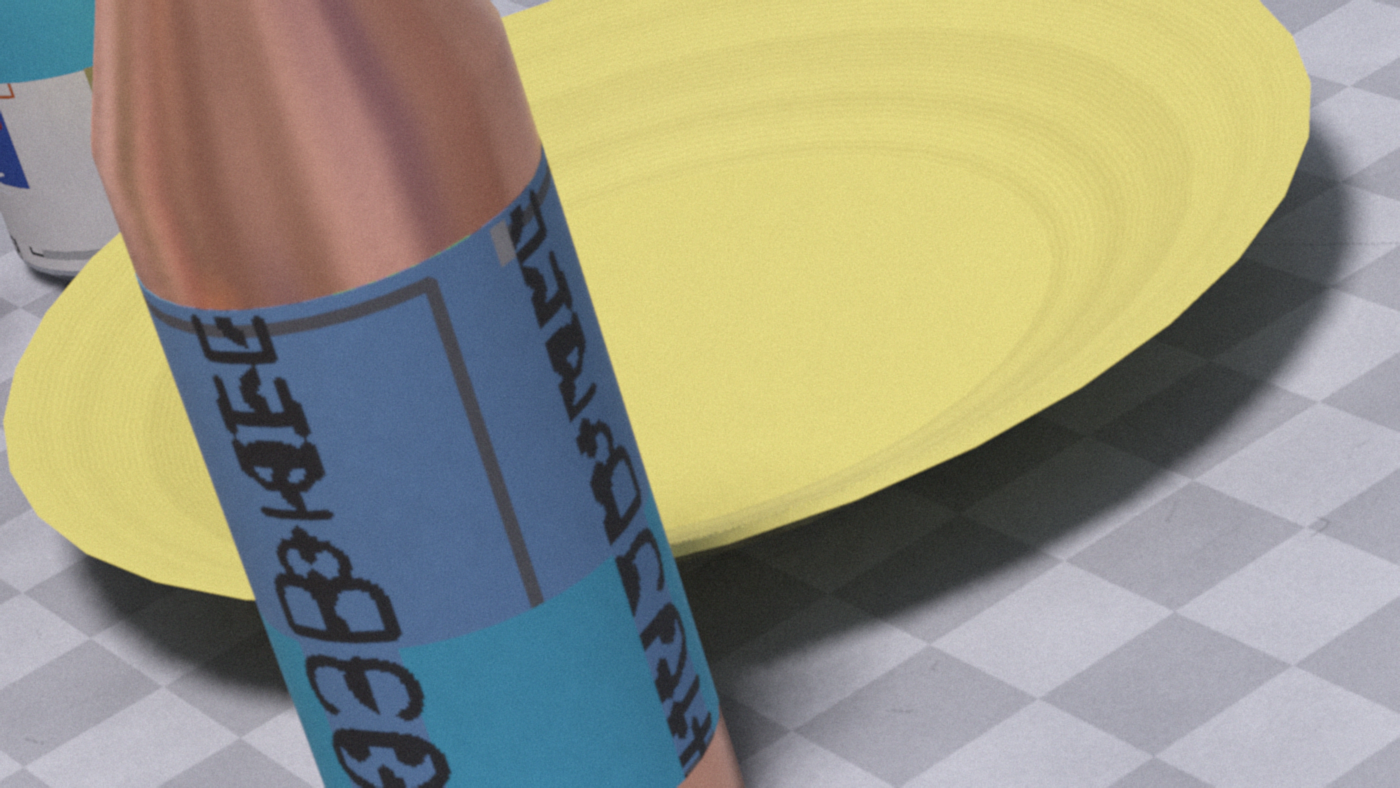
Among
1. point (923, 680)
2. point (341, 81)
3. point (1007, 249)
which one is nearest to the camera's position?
point (341, 81)

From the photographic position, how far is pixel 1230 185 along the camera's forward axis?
0.627m

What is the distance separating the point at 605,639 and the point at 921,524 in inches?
3.68

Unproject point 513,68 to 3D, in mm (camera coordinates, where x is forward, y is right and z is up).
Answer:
(506, -21, 37)

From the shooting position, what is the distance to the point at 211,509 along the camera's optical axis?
2.093 ft

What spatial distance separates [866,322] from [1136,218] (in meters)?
0.043

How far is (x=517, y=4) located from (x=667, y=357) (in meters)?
0.167

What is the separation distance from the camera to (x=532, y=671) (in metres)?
0.517

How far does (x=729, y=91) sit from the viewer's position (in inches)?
28.48

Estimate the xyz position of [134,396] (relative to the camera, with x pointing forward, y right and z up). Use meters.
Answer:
(0.670, -0.086, 0.000)

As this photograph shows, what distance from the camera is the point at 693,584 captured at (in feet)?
1.991

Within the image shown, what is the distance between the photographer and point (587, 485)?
516mm

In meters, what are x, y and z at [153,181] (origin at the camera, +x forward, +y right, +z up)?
(0.492, -0.061, 0.024)

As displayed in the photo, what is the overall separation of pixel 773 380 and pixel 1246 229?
0.079m

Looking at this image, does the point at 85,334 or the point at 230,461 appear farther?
the point at 85,334

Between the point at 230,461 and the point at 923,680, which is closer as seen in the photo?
the point at 230,461

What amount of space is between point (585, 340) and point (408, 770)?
5.6cm

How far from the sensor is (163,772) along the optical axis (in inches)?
23.65

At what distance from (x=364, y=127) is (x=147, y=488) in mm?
167

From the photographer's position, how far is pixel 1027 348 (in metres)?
0.628

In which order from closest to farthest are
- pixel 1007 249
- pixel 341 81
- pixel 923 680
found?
1. pixel 341 81
2. pixel 923 680
3. pixel 1007 249

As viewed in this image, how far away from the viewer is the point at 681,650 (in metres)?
0.535
